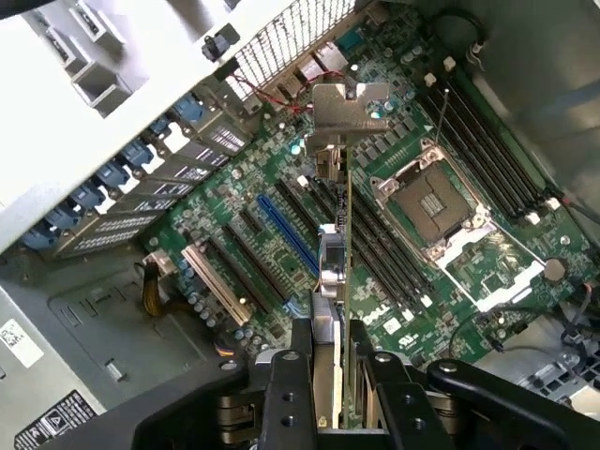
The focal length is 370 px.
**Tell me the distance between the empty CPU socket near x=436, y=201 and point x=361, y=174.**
They're about 7.0 centimetres apart.

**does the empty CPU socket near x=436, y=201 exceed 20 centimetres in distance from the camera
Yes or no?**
yes

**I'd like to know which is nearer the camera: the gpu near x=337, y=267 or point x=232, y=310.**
The gpu near x=337, y=267 is closer to the camera.

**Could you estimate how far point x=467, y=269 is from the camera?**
It's roughly 33.0 centimetres from the lens.

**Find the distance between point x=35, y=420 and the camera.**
It's roughly 20.2 centimetres from the lens.

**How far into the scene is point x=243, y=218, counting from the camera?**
That's 32.9 centimetres.

